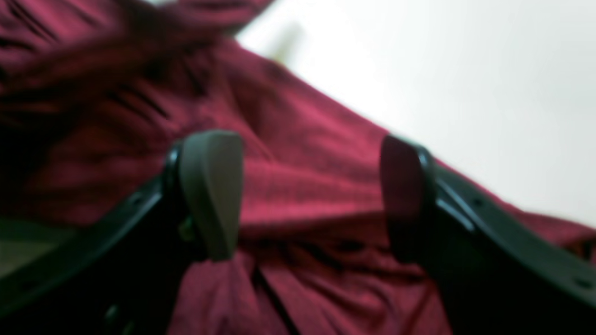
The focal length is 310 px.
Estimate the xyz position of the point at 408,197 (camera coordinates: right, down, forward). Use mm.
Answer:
(32, 9, 87)

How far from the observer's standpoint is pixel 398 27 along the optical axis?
263 mm

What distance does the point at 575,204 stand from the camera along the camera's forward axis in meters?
0.195

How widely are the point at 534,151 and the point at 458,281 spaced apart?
195 millimetres

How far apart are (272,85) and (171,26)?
0.325ft

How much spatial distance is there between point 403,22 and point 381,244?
0.638 feet

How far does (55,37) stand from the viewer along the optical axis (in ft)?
0.807

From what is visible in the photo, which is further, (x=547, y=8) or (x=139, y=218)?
(x=547, y=8)

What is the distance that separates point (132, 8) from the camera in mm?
262

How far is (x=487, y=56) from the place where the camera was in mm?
248

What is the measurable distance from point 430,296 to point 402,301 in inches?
0.67

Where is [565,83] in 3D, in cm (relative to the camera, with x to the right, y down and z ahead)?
(21.2, -6.7, 23.5)

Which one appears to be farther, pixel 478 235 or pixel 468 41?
pixel 468 41

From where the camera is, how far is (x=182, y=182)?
0.079 m

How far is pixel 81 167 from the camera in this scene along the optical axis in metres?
0.189

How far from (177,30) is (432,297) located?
0.865 feet

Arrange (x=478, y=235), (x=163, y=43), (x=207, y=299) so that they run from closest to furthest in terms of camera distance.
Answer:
(x=478, y=235)
(x=207, y=299)
(x=163, y=43)

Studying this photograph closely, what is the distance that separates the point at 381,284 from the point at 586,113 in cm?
20.7

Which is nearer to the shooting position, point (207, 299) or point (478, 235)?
point (478, 235)

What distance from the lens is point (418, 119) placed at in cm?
22.5

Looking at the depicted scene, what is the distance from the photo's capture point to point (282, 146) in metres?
0.215

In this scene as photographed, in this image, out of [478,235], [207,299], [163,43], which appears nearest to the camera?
[478,235]

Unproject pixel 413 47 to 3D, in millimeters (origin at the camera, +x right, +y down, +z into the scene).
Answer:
(96, -100, 254)
